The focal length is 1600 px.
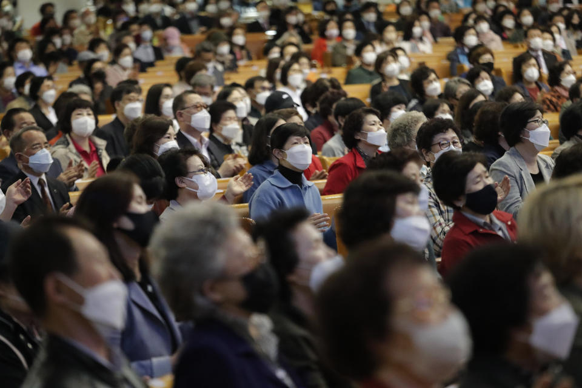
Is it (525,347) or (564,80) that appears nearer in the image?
(525,347)

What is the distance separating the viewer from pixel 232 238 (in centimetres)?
405

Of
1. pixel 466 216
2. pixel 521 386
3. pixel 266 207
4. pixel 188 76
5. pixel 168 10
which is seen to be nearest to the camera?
pixel 521 386

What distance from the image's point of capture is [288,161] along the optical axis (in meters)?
8.48

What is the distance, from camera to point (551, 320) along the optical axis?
3.75m

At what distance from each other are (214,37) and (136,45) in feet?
5.91

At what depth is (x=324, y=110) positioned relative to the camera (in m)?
13.5

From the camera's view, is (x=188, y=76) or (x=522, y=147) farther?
(x=188, y=76)

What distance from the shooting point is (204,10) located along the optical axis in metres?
30.2

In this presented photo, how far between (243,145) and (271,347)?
8710 millimetres

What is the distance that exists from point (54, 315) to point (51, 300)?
48 millimetres

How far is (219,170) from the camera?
10867 millimetres

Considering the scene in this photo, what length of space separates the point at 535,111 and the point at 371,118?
1045mm

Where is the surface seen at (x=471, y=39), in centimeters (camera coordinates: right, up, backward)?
(237, 202, -2102)

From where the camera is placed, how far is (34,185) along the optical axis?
9.33m

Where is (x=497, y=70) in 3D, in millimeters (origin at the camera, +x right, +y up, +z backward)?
(2361, 1411, -18328)

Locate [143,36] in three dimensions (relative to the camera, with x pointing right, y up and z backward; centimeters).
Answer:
(-210, 225, -2291)

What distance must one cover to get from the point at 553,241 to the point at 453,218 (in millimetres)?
2251

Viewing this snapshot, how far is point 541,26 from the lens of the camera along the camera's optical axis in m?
21.3

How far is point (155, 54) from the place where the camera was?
75.0 feet

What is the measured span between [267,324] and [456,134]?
511 cm

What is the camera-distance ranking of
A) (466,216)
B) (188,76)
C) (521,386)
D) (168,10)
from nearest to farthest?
(521,386) → (466,216) → (188,76) → (168,10)

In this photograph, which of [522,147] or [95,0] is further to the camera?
[95,0]
